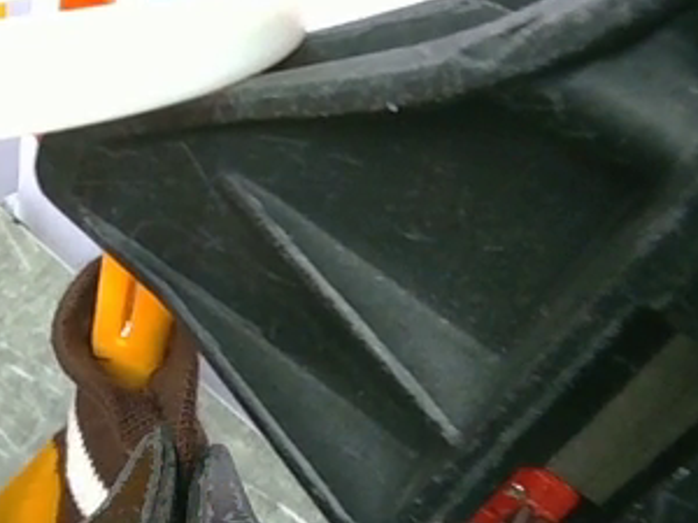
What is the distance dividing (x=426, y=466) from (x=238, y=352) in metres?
0.032

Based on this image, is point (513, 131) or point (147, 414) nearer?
point (513, 131)

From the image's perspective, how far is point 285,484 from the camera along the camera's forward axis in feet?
2.318

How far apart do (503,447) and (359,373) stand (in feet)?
0.081

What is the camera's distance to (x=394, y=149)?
106mm

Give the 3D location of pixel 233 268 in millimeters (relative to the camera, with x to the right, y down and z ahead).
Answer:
(-16, 1, 126)

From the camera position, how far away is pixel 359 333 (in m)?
0.112

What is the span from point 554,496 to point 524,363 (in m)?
0.021

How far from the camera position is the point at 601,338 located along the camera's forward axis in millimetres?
91

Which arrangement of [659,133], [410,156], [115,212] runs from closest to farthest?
[659,133]
[410,156]
[115,212]

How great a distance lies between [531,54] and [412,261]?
3.1 centimetres

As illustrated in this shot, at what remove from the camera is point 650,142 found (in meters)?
0.086

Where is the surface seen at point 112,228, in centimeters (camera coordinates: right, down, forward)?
(-3.5, -0.5, 13.3)

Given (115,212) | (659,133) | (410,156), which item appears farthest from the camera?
(115,212)

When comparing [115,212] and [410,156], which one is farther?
[115,212]

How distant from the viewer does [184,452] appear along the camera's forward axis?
0.442ft

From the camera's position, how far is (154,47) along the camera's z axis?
0.338 ft

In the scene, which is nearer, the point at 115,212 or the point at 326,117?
the point at 326,117

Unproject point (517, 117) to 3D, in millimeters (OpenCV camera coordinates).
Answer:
(17, -14, 96)

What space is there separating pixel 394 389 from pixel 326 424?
0.63 inches

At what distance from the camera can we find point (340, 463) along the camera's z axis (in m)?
0.120

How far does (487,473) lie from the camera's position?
0.347ft
